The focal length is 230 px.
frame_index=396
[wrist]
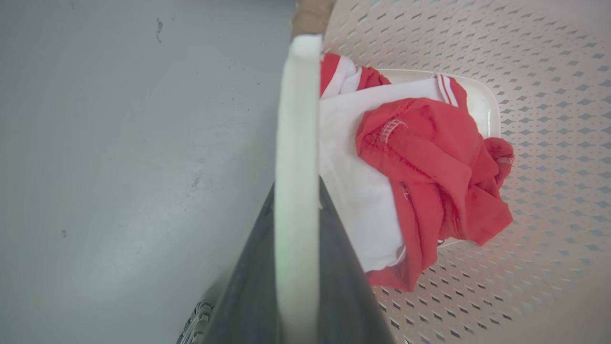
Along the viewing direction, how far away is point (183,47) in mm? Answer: Approximately 293 millimeters.
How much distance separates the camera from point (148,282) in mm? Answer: Roughly 306 millimeters from the viewpoint.
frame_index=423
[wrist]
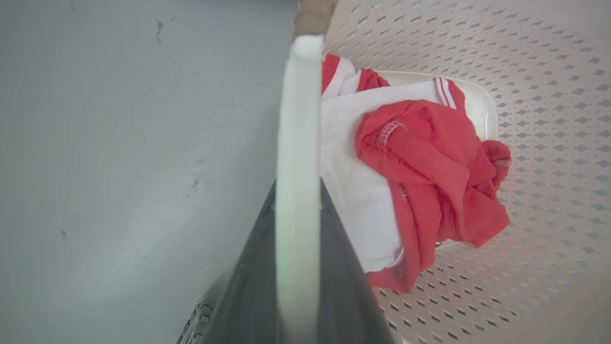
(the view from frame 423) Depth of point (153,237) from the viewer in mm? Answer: I'd estimate 309 millimeters.
